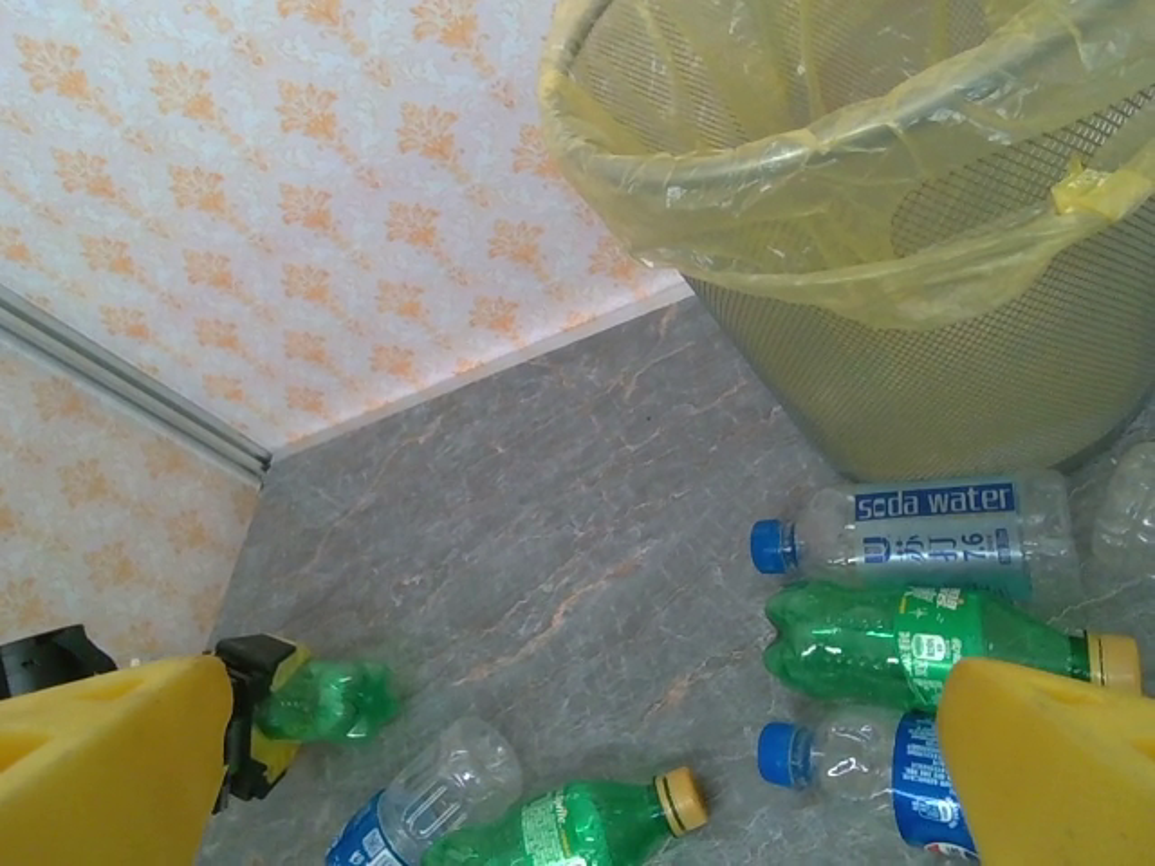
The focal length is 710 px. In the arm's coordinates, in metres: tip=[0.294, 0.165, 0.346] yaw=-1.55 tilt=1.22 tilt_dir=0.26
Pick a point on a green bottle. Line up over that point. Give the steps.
Green bottle: at (912, 643)
Where the gripper would land: below the picture
Offset right in the picture ~ 0.007 m
Offset up in the picture ~ 0.098 m
Picture right, in the arm's axes = (cos(yaw), sin(yaw)) = (cos(-1.55), sin(-1.55)) = (0.021, -1.000)
Picture up, in the arm's axes = (-sin(yaw), cos(yaw)) = (1.000, 0.021)
Move = offset right * picture right + offset up * picture up = 0.007 * (0.021, -1.000) + 0.098 * (1.000, 0.021) = (0.098, -0.005) m
Target = tip + move = (0.294, 0.165) + (0.098, -0.005) = (0.392, 0.160) m
Distance to move = sqrt(0.098**2 + (-0.005)**2) = 0.098 m
Lined up before the move (within 0.02 m)? 0.098 >= 0.02, so no
